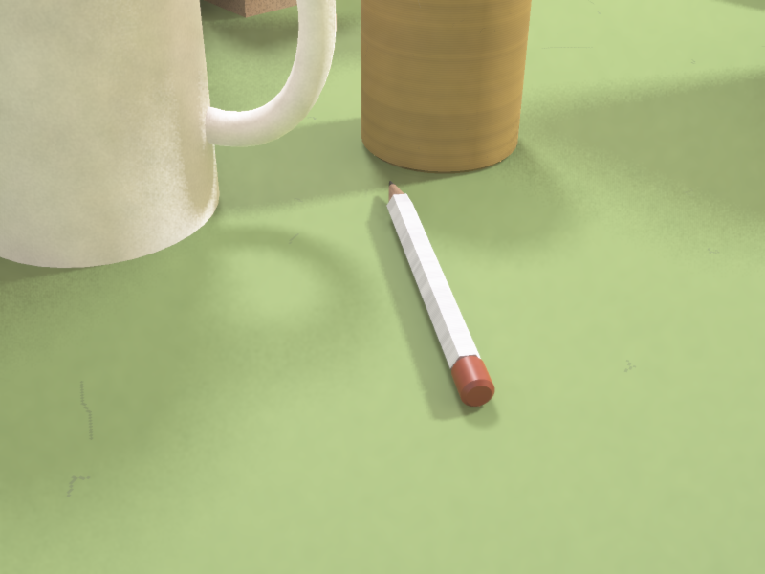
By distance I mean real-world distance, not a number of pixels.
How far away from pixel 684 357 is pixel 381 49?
130mm

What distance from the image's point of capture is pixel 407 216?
0.256 m

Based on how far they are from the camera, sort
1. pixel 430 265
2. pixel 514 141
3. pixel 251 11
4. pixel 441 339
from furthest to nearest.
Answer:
pixel 251 11, pixel 514 141, pixel 430 265, pixel 441 339

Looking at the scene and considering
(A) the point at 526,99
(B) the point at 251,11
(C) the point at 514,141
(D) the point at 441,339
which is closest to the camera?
(D) the point at 441,339

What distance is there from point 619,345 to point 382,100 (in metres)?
0.114

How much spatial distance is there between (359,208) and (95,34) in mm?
92

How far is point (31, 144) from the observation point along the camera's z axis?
0.226m

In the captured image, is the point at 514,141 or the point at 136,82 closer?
the point at 136,82

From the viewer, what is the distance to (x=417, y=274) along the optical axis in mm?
236

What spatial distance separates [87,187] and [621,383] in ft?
0.460

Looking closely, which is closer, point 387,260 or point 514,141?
point 387,260

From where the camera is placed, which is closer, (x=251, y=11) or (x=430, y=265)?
(x=430, y=265)

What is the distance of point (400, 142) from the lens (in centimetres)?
29.0

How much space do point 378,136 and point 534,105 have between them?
0.246ft

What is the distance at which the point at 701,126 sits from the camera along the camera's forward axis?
32.5 cm

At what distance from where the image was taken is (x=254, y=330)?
224 mm

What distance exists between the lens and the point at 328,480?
18.3cm

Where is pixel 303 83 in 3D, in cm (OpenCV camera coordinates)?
(-2.1, -5.5, 24.9)

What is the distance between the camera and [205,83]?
0.254 metres

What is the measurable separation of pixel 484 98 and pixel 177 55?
0.313ft

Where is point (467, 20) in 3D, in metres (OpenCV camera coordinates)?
(0.024, -0.077, 0.265)

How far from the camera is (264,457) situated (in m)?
0.188

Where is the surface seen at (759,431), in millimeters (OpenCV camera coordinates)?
(80, 31, 195)
